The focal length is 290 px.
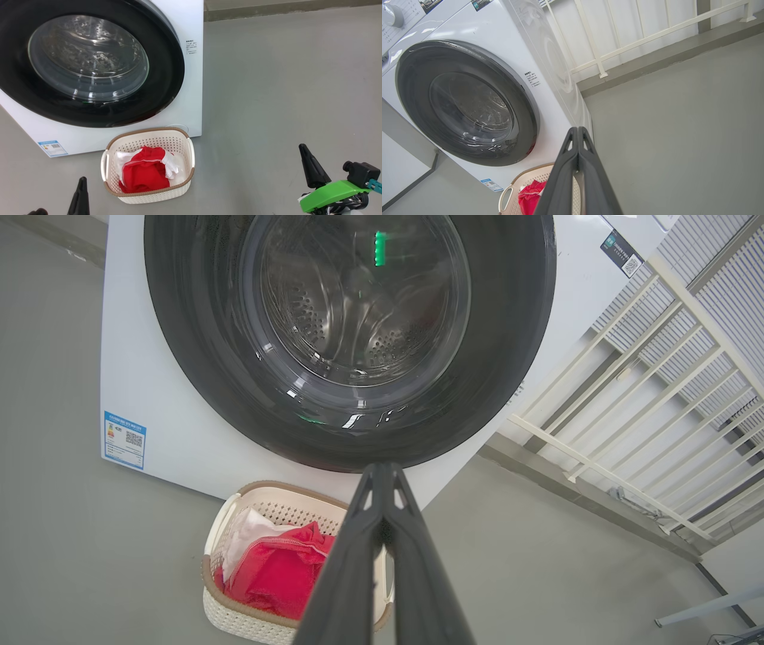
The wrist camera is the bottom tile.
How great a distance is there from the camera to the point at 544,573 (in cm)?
97.0

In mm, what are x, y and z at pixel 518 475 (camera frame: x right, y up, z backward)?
(720, -273, -1536)

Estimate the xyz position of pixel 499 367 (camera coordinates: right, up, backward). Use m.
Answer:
(0.156, 0.073, -0.386)

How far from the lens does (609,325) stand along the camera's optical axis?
1.26 meters

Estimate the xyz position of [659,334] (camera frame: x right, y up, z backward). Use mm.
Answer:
(1264, 413, -1276)

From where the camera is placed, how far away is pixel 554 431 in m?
1.61

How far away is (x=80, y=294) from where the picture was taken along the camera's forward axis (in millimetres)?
771

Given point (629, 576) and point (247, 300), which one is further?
point (629, 576)

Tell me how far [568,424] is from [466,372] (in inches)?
58.80

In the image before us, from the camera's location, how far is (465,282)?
0.35m

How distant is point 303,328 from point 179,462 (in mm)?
328

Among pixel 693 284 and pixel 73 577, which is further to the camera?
pixel 693 284

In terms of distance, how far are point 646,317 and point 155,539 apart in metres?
1.86

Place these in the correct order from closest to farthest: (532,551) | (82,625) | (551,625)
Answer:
(82,625)
(551,625)
(532,551)

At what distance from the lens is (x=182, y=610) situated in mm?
411

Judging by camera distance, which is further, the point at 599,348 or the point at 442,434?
the point at 599,348

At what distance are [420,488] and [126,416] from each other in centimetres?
50.9

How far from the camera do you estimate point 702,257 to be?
1144mm

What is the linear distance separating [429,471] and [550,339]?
0.29 m

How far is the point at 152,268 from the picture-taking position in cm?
31.3

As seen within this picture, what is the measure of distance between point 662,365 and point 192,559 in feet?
6.39

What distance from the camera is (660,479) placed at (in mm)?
1737

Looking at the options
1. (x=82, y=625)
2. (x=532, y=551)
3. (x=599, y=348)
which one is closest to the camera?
(x=82, y=625)
